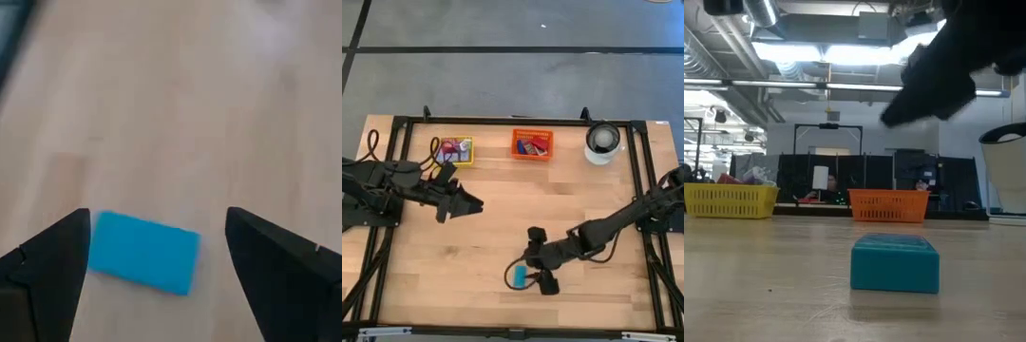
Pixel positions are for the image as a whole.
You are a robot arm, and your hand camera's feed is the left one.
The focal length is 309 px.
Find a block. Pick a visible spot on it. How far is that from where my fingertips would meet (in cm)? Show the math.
Where the fingertips would meet: at (162, 221), depth ≈ 10.9 cm
Block: at (144, 252), depth ≈ 17.9 cm
Forward = object depth - fingertip depth = 17.9 - 10.9 = 7.0 cm
Right of the fingertips ≈ -0.4 cm
Down from the fingertips ≈ 3.0 cm
Total distance = √(forward² + right² + down²) = √(7.0² + (-0.4)² + 3.0²) = 7.6 cm
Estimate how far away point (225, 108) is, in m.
0.234
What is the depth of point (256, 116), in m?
0.228
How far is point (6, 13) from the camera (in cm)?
31.2
